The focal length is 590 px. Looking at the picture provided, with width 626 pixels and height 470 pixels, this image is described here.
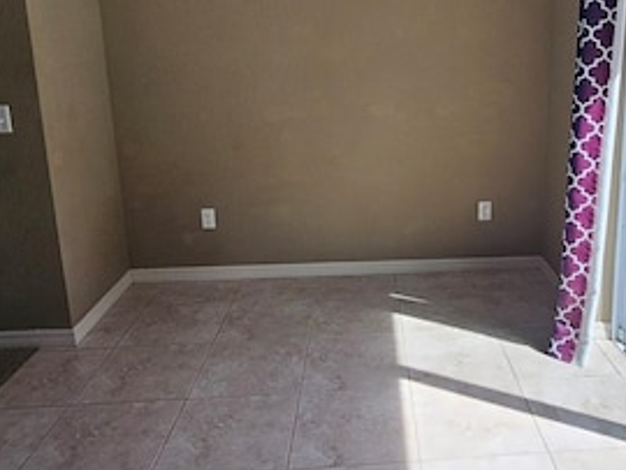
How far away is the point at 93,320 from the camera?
3467 mm

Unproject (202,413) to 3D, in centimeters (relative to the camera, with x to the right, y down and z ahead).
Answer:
(-41, 70, 264)

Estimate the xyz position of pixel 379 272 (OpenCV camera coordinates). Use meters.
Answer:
(0.45, 0.21, 3.79)

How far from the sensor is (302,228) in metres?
3.77

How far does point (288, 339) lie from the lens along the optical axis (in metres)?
3.14

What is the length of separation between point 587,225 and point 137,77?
103 inches

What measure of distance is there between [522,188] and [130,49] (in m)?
2.47

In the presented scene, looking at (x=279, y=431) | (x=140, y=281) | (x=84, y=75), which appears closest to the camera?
(x=279, y=431)

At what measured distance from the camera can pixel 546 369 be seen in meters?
2.66

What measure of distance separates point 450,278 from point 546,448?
1.54m

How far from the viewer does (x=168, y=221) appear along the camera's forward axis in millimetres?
3828

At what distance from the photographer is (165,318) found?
3471 mm

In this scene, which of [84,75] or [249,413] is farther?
[84,75]

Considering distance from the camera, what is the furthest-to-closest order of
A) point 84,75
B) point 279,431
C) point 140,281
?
point 140,281
point 84,75
point 279,431

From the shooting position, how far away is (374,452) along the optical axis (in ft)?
7.49

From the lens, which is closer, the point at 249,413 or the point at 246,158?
the point at 249,413

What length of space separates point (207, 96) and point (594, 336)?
2.52 metres

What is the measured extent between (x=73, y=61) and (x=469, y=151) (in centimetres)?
222

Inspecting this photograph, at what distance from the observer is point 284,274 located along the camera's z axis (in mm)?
3875

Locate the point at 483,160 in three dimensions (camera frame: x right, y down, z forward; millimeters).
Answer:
(1068, -471, 3510)

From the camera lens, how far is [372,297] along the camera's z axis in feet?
11.4

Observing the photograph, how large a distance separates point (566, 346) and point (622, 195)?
29.8 inches

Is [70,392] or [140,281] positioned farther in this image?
[140,281]
